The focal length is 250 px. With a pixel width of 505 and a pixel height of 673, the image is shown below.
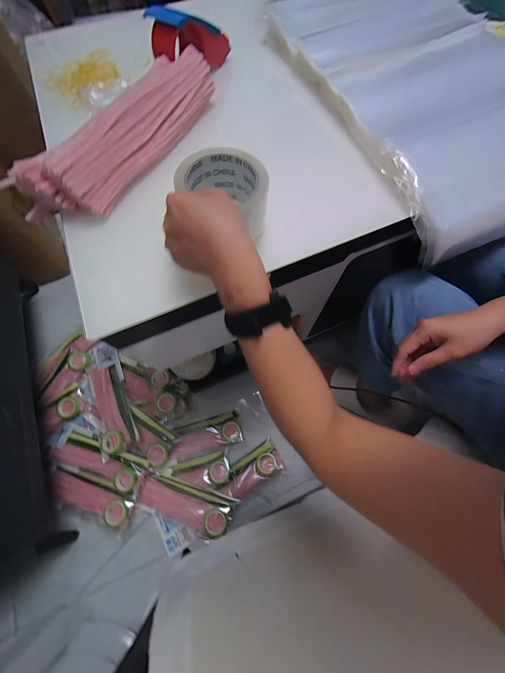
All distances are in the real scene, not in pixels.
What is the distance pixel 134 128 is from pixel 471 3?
81.5 centimetres

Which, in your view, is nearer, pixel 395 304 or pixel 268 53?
pixel 395 304

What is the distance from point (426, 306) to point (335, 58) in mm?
427

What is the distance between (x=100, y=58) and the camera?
488 mm

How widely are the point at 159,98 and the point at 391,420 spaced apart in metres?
0.863

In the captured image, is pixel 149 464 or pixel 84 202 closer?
pixel 84 202

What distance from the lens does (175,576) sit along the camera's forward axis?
39.3 cm

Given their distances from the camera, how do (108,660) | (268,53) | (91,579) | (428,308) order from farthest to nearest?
(91,579) → (108,660) → (268,53) → (428,308)

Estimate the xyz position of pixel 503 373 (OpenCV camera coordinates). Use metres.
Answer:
(0.338, 0.050, 0.332)

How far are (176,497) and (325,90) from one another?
93.2cm

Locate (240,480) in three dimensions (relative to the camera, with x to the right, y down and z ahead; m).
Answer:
(-0.033, 0.398, 0.682)

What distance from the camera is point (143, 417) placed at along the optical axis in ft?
2.366

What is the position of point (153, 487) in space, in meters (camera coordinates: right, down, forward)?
(-0.267, 0.408, 0.664)

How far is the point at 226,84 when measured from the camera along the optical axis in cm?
49.5

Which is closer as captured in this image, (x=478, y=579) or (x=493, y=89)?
(x=478, y=579)

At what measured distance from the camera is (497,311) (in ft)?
0.948

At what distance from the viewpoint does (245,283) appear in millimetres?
213

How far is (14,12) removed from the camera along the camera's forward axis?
3.089 ft

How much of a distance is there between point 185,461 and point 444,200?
794 mm

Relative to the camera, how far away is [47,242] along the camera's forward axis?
2.858ft

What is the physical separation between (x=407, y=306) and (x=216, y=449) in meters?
0.613

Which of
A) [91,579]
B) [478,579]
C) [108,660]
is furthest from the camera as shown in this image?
[91,579]

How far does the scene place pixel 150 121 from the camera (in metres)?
0.344
